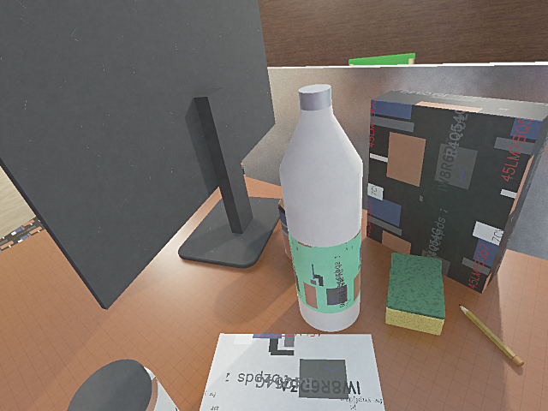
Tell me the distance from the camera to the pencil located at [492, 337]. In centimetres, please.

36.7 cm.

When you look at this photo, can you tell me which of the two, the spot at pixel [475, 135] or the spot at pixel [132, 318], is positioned farther away from the camera that took it?

The spot at pixel [132, 318].

the box located at [451, 176] further from lens than the bottle located at [324, 213]

Yes.

What distance is the sponge located at [415, 294] from the camera at, in centimetres?

39.6 cm.

